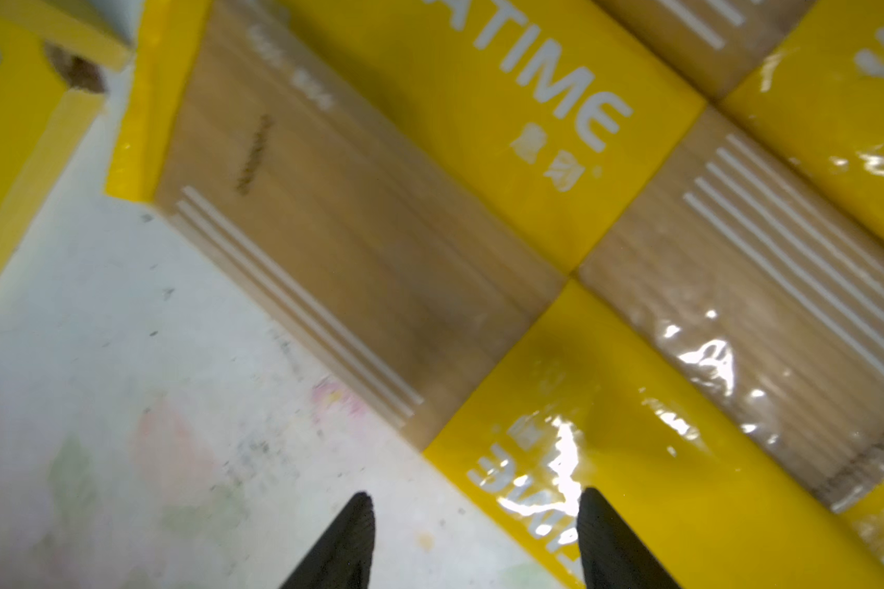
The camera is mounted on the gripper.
Distance the end effector must still advance to draw level with the yellow PASTATIME pack at [853, 98]?
Answer:
4.3 centimetres
Which direction along the image's vertical axis must the gripper shift to point at the yellow PASTATIME pack at [853, 98]?
Answer:
up
How far do I need to slide sideways to line up with the yellow PASTATIME pack at [853, 98]?
Answer:
right by 10.2 centimetres
